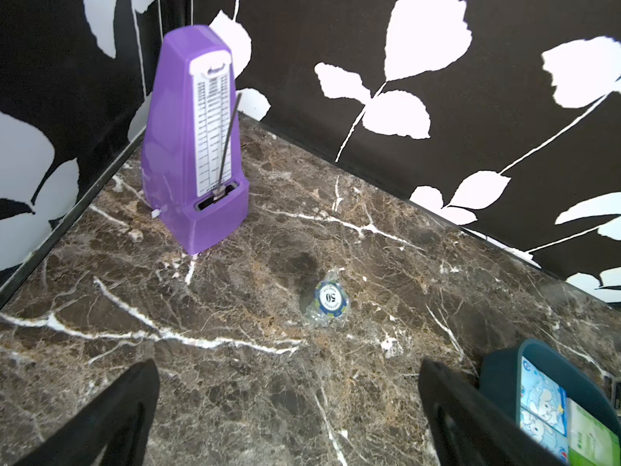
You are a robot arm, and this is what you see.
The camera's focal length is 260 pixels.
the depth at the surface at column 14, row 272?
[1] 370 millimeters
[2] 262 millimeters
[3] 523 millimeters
2
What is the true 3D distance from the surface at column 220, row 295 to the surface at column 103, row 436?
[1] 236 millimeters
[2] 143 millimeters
1
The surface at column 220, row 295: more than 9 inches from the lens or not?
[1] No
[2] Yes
2
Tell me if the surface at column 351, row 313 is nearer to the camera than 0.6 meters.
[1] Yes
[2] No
1
